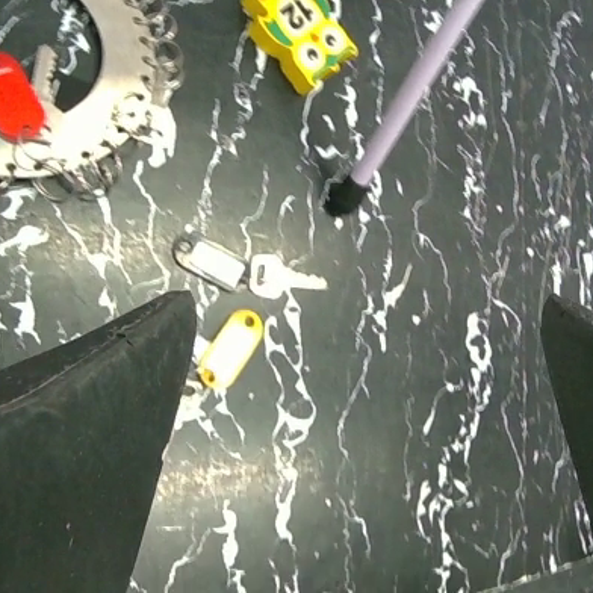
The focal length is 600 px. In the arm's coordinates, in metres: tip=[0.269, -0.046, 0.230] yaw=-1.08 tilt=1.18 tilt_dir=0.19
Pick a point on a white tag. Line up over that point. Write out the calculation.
White tag: pixel (212, 263)
Where the gripper would land: (142, 335)
Offset right in the picture ~ 0.034 m
Offset up in the picture ~ 0.041 m
Picture right, in the arm's axes = (cos(yaw), sin(yaw)) = (cos(-1.08), sin(-1.08)) = (0.471, -0.882)
Picture up, in the arm's axes = (-sin(yaw), cos(yaw)) = (0.882, 0.471)
Move = offset right * picture right + offset up * picture up = 0.034 * (0.471, -0.882) + 0.041 * (0.882, 0.471) = (0.052, -0.011) m
New position = tip + move = (0.269, -0.046) + (0.052, -0.011) = (0.321, -0.057) m
Length of the move = sqrt(0.052**2 + (-0.011)**2) = 0.053 m
Lined up before moving (within 0.02 m)? 0.053 >= 0.02, so no
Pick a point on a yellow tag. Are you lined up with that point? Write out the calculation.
Yellow tag: pixel (227, 347)
Where the gripper would land: (142, 335)
Offset right in the picture ~ 0.046 m
Offset up in the picture ~ -0.005 m
Picture right, in the arm's axes = (cos(yaw), sin(yaw)) = (cos(-1.08), sin(-1.08)) = (0.471, -0.882)
Picture up, in the arm's axes = (-sin(yaw), cos(yaw)) = (0.882, 0.471)
Move = offset right * picture right + offset up * picture up = 0.046 * (0.471, -0.882) + (-0.005) * (0.882, 0.471) = (0.017, -0.043) m
New position = tip + move = (0.269, -0.046) + (0.017, -0.043) = (0.286, -0.089) m
Length of the move = sqrt(0.017**2 + (-0.043)**2) = 0.046 m
Lined up (within 0.02 m)? 0.046 >= 0.02, so no
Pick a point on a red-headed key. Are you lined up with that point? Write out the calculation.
Red-headed key: pixel (5, 94)
Where the gripper would land: (142, 335)
Offset right in the picture ~ -0.077 m
Offset up in the picture ~ 0.112 m
Picture right, in the arm's axes = (cos(yaw), sin(yaw)) = (cos(-1.08), sin(-1.08)) = (0.471, -0.882)
Picture up, in the arm's axes = (-sin(yaw), cos(yaw)) = (0.882, 0.471)
Move = offset right * picture right + offset up * picture up = -0.077 * (0.471, -0.882) + 0.112 * (0.882, 0.471) = (0.063, 0.121) m
New position = tip + move = (0.269, -0.046) + (0.063, 0.121) = (0.332, 0.075) m
Length of the move = sqrt(0.063**2 + 0.121**2) = 0.136 m
Lined up (within 0.02 m)? 0.136 >= 0.02, so no
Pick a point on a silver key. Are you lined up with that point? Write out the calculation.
Silver key: pixel (283, 273)
Where the gripper would land: (142, 335)
Offset right in the picture ~ 0.081 m
Offset up in the picture ~ 0.041 m
Picture right, in the arm's axes = (cos(yaw), sin(yaw)) = (cos(-1.08), sin(-1.08)) = (0.471, -0.882)
Picture up, in the arm's axes = (-sin(yaw), cos(yaw)) = (0.882, 0.471)
Move = offset right * picture right + offset up * picture up = 0.081 * (0.471, -0.882) + 0.041 * (0.882, 0.471) = (0.074, -0.052) m
New position = tip + move = (0.269, -0.046) + (0.074, -0.052) = (0.343, -0.098) m
Length of the move = sqrt(0.074**2 + (-0.052)**2) = 0.090 m
Lined up (within 0.02 m)? 0.090 >= 0.02, so no
